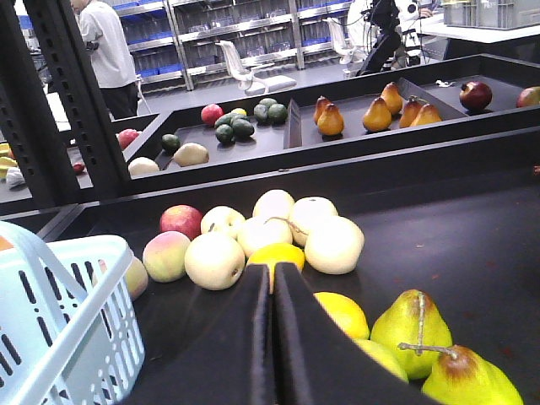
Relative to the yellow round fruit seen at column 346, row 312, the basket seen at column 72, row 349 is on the left in the image.
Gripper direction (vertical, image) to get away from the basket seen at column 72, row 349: up.
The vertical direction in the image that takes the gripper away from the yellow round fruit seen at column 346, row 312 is up.
